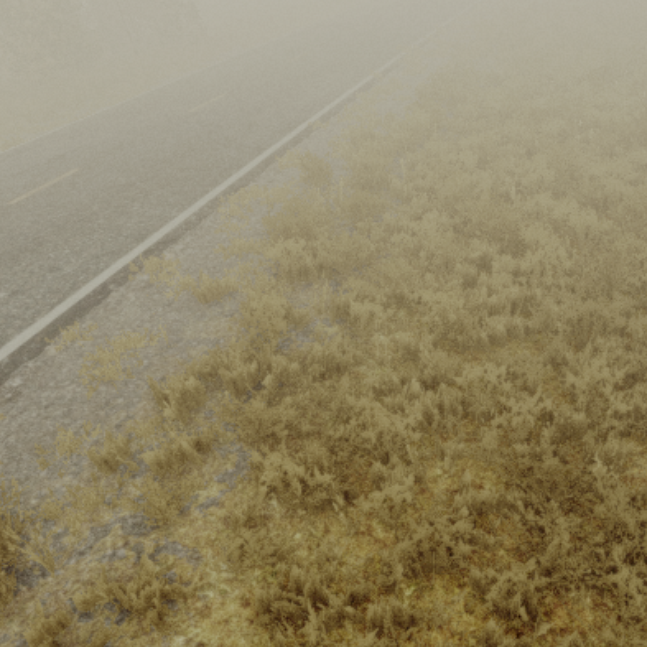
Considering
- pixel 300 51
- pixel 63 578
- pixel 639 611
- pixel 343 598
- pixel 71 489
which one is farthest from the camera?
pixel 300 51

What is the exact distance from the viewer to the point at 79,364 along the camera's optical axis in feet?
21.4

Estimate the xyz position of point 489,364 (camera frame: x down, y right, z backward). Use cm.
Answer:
(39, 157, -476)

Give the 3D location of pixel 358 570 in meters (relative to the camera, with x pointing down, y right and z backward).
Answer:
(1.89, 0.27, -3.87)

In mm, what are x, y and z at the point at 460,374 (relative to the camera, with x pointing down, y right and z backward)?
(562, 1494, -5532)

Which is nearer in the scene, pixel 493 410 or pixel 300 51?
pixel 493 410

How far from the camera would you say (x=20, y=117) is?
18.1 meters

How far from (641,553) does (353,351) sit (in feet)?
11.0

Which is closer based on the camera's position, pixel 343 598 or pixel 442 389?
pixel 343 598

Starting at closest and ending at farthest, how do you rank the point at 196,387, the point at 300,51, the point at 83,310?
the point at 196,387 < the point at 83,310 < the point at 300,51

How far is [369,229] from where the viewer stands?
8.15m

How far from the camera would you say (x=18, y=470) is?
206 inches

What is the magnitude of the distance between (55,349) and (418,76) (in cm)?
1379

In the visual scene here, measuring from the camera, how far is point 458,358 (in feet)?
18.5

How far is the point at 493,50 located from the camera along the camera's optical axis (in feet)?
57.0

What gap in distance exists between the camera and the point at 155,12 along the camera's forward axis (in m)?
23.8

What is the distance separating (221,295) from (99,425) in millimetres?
2460

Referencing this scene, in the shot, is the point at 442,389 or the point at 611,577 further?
the point at 442,389

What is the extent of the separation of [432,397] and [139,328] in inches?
157

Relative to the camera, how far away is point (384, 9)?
28485 millimetres

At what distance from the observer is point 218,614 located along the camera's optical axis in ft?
12.5

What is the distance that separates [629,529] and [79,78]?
23.0 metres

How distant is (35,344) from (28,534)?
2.90 metres
